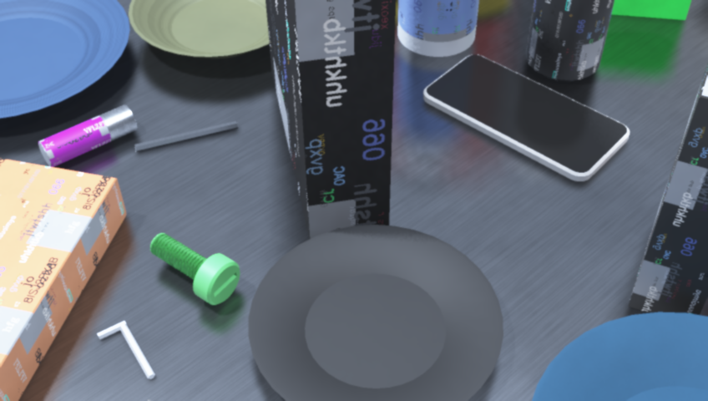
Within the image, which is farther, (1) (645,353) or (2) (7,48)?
(2) (7,48)

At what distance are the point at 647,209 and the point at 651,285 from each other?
97mm

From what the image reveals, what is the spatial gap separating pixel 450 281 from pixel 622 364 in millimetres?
115

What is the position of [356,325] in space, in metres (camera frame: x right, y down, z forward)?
(0.002, 0.077, 0.553)

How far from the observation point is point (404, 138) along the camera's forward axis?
2.236 feet

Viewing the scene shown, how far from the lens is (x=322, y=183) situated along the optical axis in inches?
22.31

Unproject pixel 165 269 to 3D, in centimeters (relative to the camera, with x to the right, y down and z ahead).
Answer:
(-12.5, 4.6, 59.2)

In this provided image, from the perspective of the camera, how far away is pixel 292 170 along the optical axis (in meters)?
0.658

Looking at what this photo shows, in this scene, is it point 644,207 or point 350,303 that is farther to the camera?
point 644,207

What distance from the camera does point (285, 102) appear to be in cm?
63.5

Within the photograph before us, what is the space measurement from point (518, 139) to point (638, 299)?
0.535 feet

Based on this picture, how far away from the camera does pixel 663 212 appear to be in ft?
1.654

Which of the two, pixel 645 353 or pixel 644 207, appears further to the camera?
pixel 644 207

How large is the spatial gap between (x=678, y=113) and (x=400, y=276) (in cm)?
28.0

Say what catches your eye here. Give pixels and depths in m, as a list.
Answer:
- battery [88, 135]: 0.660 m

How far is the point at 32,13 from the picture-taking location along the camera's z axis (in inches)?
31.26

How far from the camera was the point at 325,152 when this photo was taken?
0.548 metres

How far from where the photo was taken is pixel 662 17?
2.591 feet
